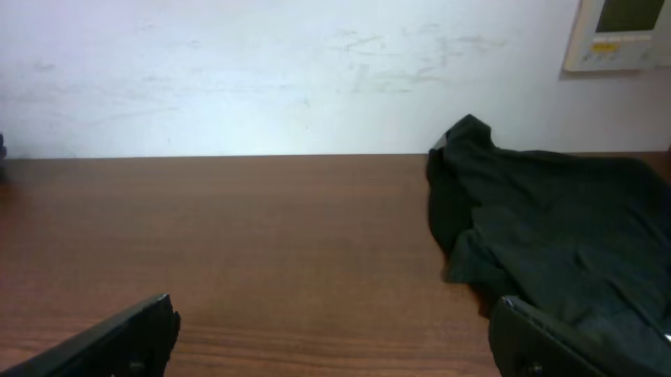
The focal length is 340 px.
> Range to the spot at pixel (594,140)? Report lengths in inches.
23.2 in, roughly.
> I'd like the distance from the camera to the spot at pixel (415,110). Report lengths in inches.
23.0 in.
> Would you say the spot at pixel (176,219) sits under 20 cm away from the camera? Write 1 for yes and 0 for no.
0
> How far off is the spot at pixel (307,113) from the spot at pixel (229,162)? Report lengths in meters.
About 0.168 m, straight-line.
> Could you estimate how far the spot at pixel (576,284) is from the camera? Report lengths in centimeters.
Close to 27.6 cm.
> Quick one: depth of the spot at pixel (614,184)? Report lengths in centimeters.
I'd say 43.7 cm.
